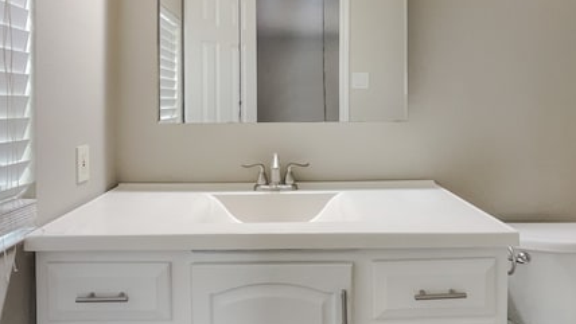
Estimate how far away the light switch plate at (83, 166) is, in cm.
137.7
